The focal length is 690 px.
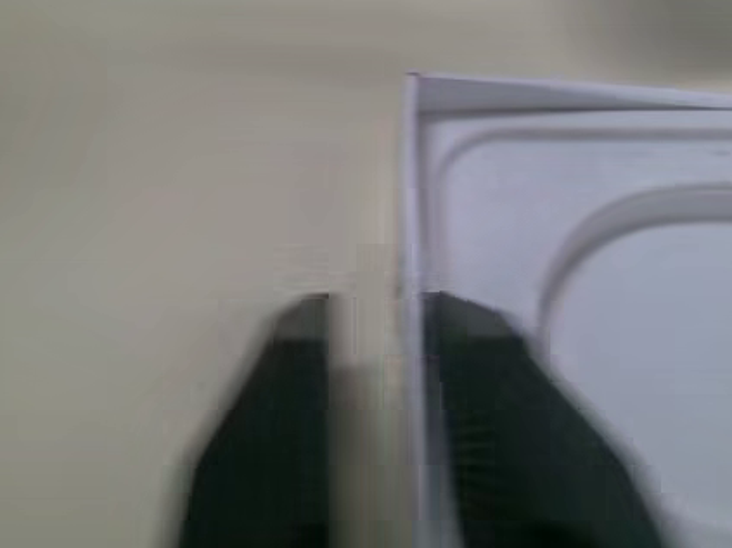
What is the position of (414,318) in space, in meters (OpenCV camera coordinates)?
(0.007, 0.007, 0.103)

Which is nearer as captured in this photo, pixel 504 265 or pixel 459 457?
pixel 459 457

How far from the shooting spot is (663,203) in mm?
117

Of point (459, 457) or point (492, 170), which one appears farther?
point (492, 170)

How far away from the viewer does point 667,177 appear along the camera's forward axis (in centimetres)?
11.8

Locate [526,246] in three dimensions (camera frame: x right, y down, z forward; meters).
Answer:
(0.025, -0.004, 0.111)

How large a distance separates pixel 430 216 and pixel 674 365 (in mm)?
44

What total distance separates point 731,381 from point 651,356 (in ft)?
0.04

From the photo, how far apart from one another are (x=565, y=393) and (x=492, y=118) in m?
0.06

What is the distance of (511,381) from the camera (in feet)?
0.25

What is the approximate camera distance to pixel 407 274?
0.11m

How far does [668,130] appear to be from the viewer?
120 millimetres

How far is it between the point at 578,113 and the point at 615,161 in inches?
0.43

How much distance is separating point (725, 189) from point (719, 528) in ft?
0.18

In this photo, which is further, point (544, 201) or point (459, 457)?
point (544, 201)

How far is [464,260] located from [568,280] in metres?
0.02

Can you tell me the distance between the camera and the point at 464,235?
0.11 metres

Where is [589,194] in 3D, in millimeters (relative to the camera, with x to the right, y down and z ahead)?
(37, -13, 115)

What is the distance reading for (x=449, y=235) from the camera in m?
0.11

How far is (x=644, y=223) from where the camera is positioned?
0.383 ft

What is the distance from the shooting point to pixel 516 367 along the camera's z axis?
3.10 inches
